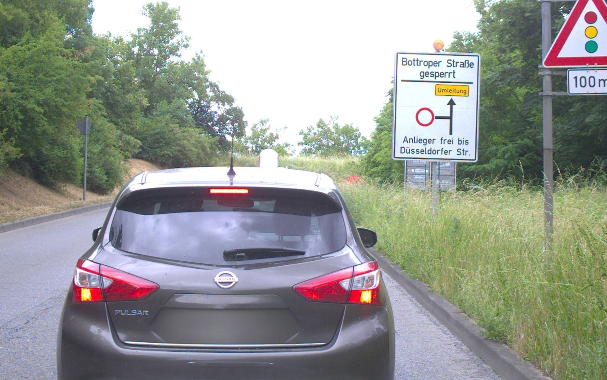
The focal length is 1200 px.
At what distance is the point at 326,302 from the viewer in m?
5.92

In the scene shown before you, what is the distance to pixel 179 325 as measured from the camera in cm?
574

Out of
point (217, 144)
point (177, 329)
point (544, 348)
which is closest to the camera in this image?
point (177, 329)

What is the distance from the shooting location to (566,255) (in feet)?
30.5

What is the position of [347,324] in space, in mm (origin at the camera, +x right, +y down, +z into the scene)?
(216, 654, 5887)

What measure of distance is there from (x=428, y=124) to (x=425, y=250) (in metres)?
7.34

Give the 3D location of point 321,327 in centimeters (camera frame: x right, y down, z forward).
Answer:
(9, 67, 587)

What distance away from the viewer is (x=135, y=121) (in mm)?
59425

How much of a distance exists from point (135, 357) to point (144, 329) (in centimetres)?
18

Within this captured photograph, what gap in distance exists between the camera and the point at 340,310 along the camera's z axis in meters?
5.95

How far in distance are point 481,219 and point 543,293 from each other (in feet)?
20.5

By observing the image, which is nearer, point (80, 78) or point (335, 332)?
point (335, 332)

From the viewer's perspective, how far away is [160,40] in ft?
252

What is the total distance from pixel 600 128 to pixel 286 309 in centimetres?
2664

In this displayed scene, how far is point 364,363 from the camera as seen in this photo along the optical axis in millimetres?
5829

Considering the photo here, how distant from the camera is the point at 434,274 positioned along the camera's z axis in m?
14.3

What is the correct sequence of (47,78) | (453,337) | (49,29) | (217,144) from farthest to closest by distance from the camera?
(217,144)
(49,29)
(47,78)
(453,337)

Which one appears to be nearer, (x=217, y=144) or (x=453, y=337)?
(x=453, y=337)

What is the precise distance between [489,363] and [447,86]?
13.2 meters

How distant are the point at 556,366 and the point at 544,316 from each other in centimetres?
56

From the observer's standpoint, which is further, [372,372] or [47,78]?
[47,78]

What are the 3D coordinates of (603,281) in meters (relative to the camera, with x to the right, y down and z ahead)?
(1.89, 0.57, 7.55)

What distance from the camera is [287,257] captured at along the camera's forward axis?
234 inches
